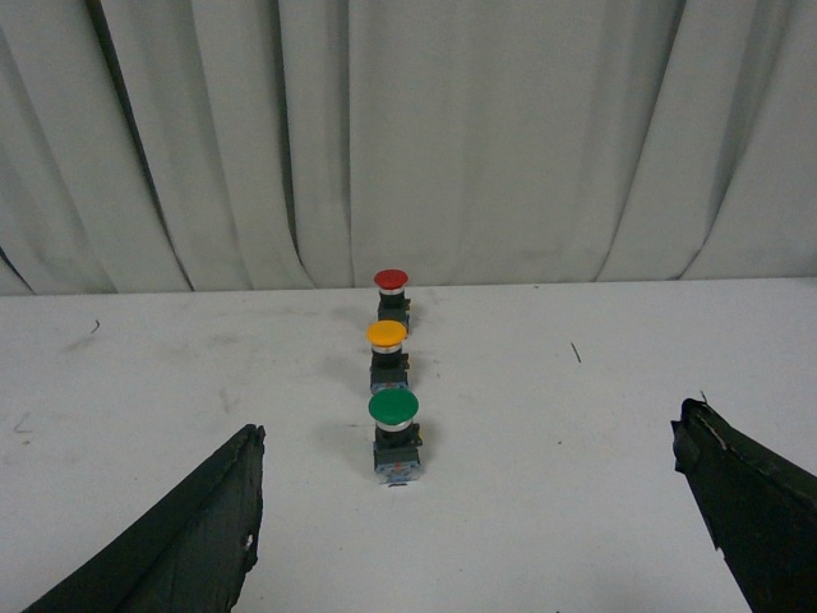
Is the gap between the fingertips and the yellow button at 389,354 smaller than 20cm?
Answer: nope
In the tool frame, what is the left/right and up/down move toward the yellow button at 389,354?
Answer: left: 2.7cm; down: 20.1cm
